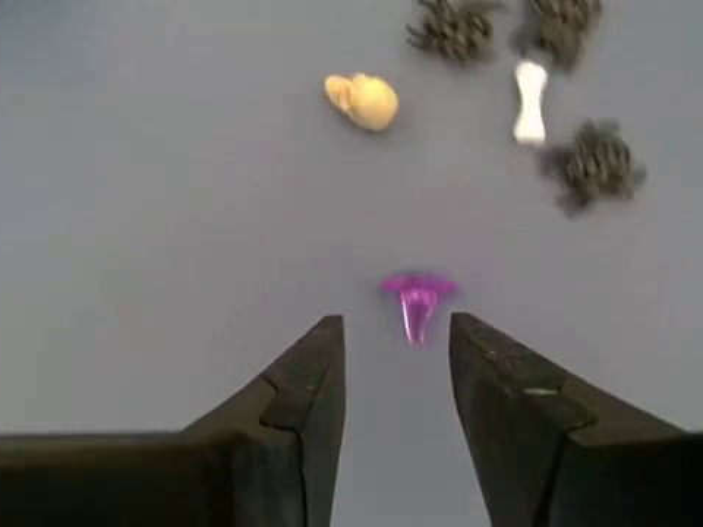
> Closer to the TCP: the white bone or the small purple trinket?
The small purple trinket
